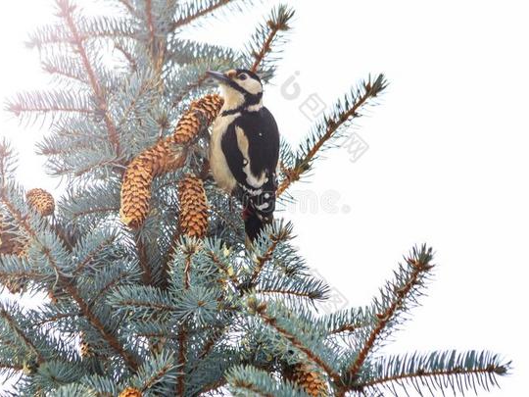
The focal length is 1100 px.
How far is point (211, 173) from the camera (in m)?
1.44
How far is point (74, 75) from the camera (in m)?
1.35
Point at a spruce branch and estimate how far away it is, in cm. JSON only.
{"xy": [66, 279], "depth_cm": 120.2}
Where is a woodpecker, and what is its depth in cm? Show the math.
Pixel: (245, 147)
Edges: (237, 69), (257, 235)
Size in pixels = √((257 − 237)² + (235 − 69)²) = 167 px
True size ≈ 22.5 cm
Distance from the camera = focal length × true size ÷ size in pixels = 1100 × 22.5 ÷ 167 = 148.2 cm
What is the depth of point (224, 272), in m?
1.15
